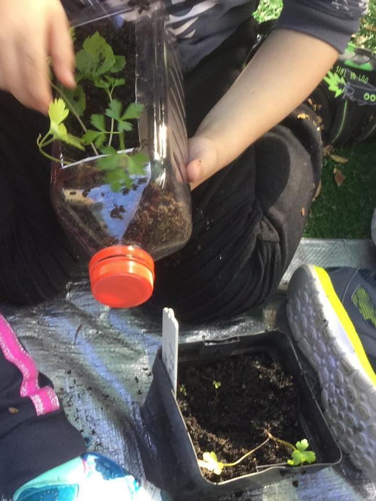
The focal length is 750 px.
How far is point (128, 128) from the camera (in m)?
0.533
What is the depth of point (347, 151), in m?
0.836
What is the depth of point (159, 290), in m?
0.676
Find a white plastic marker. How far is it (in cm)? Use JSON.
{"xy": [170, 346], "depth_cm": 54.4}
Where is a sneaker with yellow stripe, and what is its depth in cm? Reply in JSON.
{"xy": [341, 352], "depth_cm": 61.8}
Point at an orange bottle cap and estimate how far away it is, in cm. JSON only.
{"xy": [121, 276], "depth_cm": 47.0}
